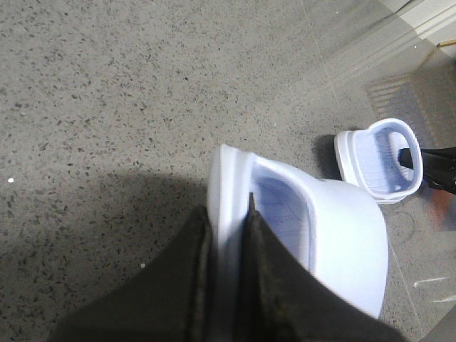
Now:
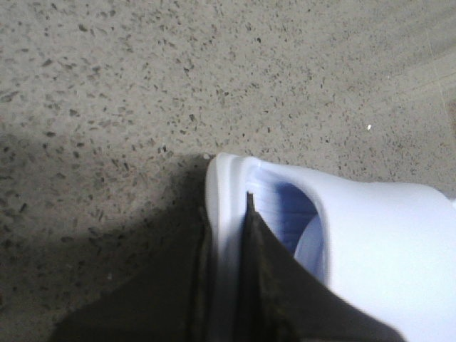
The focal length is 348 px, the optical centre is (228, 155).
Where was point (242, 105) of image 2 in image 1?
[182, 125]
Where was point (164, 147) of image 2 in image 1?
[136, 161]
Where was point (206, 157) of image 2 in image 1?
[164, 163]
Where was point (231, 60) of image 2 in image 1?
[170, 96]
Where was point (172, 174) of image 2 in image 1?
[144, 177]
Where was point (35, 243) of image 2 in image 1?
[76, 226]
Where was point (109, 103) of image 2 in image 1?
[99, 140]
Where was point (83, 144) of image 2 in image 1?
[89, 167]
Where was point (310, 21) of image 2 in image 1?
[221, 56]
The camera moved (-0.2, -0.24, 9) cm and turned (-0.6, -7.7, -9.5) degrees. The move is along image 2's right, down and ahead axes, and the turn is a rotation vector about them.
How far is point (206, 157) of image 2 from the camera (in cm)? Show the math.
Same point in image 1: (164, 163)
Lens distortion: small
Corrected for the turn = (164, 163) rotated by (0.6, 7.7, 9.5) degrees = (211, 153)
Shift in x = 211 - 206 = 5 px, too small to triangulate
Depth by eye: about 15.3 cm
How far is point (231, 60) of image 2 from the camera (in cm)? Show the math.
Same point in image 1: (170, 96)
Lens distortion: small
Corrected for the turn = (170, 96) rotated by (0.6, 7.7, 9.5) degrees = (228, 88)
Shift in y = 88 - 60 = 28 px
Pixels from centre = 88 - 155 = -67 px
Depth = (focal length * move down - pixels from centre * move ahead) / shift = (348 * (-0.24) - (-67) * 9) / 28 = (-83.52 - (-603)) / 28 = 519.48 / 28 = 18.6 cm
